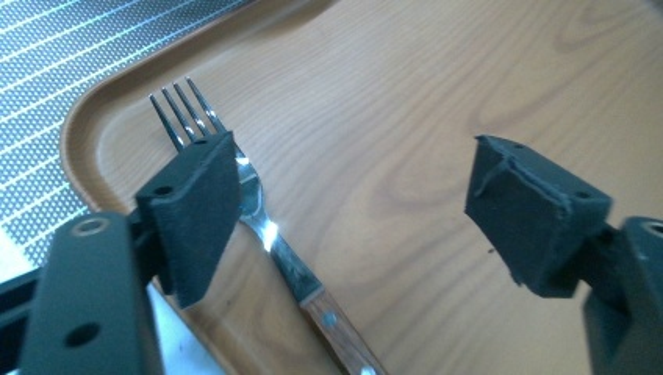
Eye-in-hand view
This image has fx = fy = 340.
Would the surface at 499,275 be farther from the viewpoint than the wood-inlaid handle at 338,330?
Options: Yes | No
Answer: Yes
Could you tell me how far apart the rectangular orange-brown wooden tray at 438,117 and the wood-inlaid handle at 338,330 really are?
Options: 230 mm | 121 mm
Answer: 121 mm
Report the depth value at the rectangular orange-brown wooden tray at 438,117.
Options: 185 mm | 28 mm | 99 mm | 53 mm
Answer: 185 mm
